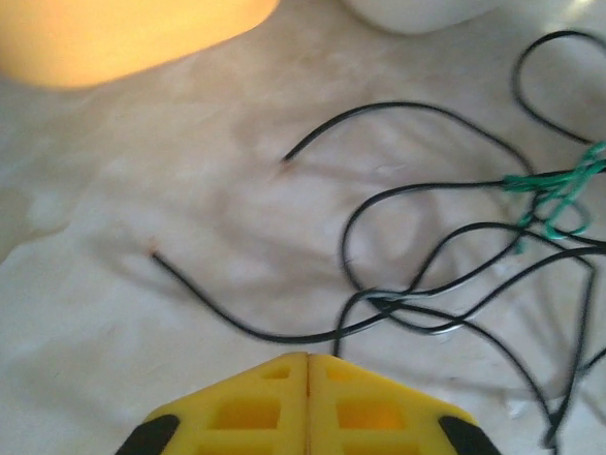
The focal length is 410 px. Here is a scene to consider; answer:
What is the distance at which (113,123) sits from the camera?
16.2 centimetres

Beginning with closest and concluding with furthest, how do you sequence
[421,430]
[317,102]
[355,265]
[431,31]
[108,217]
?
[421,430] < [108,217] < [355,265] < [317,102] < [431,31]

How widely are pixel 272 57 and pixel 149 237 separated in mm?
105

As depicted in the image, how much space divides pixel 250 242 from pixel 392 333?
6.9 cm

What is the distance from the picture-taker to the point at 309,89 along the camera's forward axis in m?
0.195

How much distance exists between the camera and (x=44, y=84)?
0.150 m

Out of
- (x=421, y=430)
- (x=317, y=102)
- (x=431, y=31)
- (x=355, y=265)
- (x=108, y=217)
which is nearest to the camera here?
(x=421, y=430)

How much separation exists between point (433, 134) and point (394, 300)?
9.1 cm

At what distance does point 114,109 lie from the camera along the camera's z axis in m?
0.164

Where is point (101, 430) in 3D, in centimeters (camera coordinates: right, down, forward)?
(-6.4, 6.5, 12.9)

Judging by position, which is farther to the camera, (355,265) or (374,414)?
(355,265)

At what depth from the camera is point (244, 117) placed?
180 millimetres

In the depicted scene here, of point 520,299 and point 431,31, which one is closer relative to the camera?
point 520,299

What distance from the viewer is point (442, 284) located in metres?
0.181

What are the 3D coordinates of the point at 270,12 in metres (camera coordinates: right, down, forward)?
(-0.016, -0.108, 0.204)

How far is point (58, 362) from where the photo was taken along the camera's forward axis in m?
0.131

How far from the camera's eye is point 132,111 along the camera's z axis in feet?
0.546

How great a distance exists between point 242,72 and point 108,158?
0.235 feet

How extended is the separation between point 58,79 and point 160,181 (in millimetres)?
51

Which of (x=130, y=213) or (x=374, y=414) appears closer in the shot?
(x=374, y=414)

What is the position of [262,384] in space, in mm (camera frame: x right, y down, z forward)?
(-7, 29, 75)

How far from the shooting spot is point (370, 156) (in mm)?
193

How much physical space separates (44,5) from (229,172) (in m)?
0.081
